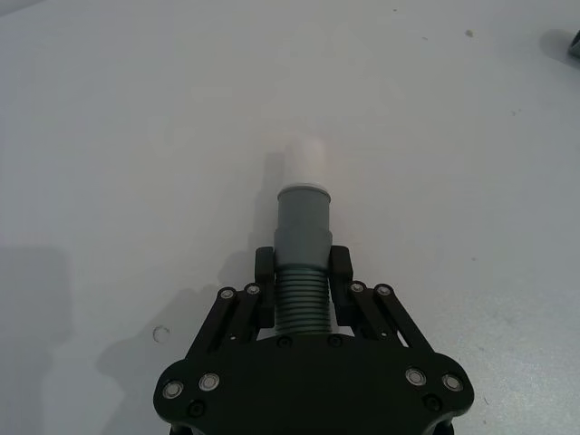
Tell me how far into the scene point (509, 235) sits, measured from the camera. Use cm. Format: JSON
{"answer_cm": 18.6}

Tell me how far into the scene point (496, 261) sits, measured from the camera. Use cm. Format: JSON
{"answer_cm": 18.0}

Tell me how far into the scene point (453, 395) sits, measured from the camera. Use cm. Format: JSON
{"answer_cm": 9.9}

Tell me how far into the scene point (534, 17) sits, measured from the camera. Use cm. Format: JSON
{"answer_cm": 24.2}

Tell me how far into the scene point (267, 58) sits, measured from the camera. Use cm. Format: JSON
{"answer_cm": 22.6}

